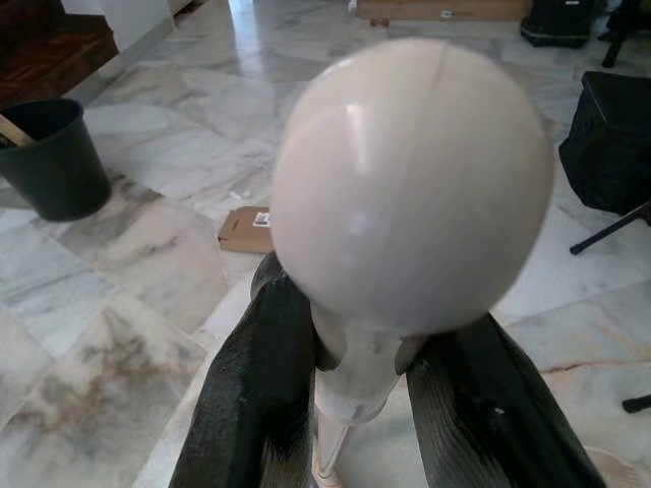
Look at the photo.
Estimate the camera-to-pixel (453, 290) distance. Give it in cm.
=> Depth: 6 cm.
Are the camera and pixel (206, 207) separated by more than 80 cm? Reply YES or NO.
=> YES
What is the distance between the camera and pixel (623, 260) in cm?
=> Pixel (623, 260) sits about 105 cm away.
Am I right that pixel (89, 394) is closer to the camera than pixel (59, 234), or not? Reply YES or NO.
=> YES
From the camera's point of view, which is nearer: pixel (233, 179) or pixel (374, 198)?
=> It looks like pixel (374, 198) is nearer.
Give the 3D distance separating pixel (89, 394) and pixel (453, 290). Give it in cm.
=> I'd say 101 cm.
